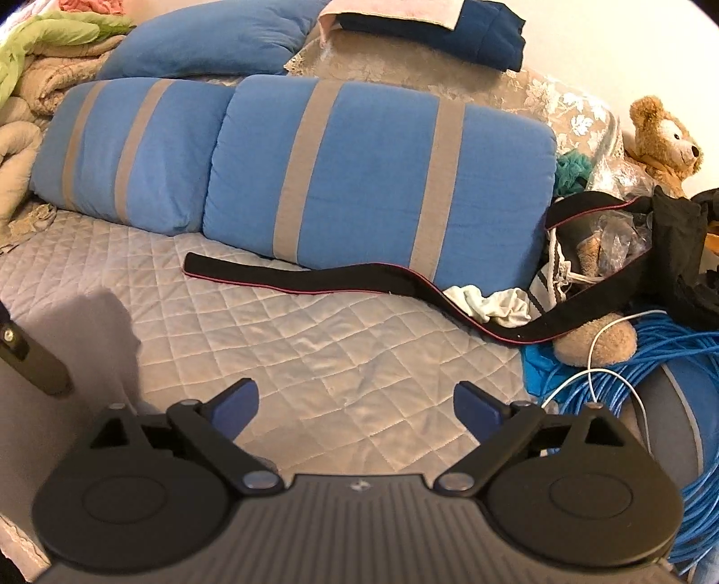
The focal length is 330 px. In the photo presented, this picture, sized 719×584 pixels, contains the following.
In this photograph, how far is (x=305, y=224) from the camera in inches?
20.16

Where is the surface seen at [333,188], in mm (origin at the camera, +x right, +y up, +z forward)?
(-38, 176, 490)

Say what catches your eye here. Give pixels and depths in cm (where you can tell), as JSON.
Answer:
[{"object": "teddy bear", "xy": [665, 139]}, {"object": "black bag", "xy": [678, 258]}, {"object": "long black strap", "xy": [314, 279], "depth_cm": 49.0}, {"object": "bare quilt", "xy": [314, 342], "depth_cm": 39.9}]

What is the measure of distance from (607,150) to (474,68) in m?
0.31

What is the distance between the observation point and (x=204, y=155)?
53.8 cm

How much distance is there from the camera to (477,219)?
0.47m

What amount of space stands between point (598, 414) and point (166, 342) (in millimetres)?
409

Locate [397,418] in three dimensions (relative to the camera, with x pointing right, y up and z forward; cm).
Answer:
(3.9, -11.4, 31.8)

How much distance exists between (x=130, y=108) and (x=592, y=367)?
36.95 inches

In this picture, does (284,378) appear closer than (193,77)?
Yes

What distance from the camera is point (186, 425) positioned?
7.2 centimetres

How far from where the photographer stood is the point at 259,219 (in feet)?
1.72

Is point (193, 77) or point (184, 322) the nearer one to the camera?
point (184, 322)

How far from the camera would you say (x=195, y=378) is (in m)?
0.32

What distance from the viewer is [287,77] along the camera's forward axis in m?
0.50

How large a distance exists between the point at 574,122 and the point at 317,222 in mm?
539

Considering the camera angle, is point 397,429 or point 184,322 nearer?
point 397,429

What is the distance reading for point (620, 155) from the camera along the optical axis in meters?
0.48
